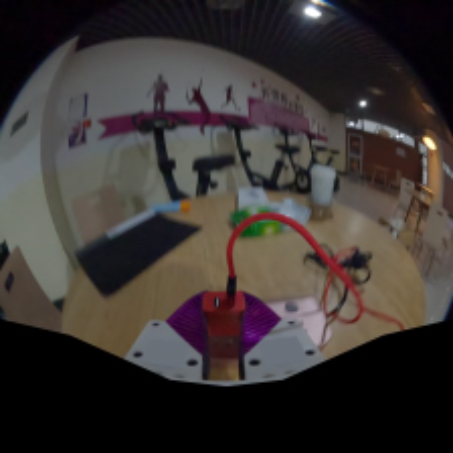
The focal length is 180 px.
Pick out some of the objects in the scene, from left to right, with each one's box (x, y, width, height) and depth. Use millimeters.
wooden chair: [73, 184, 52, 59]; 952 mm
black mat: [75, 214, 125, 81]; 329 mm
exercise bike: [131, 113, 104, 87]; 1267 mm
exercise bike: [220, 115, 85, 77]; 1899 mm
green snack package: [231, 206, 52, 31]; 425 mm
pink smartphone: [267, 297, 65, 51]; 187 mm
exercise bike: [297, 135, 43, 59]; 2818 mm
black cable: [303, 243, 31, 26]; 320 mm
white plastic cup: [311, 164, 25, 42]; 470 mm

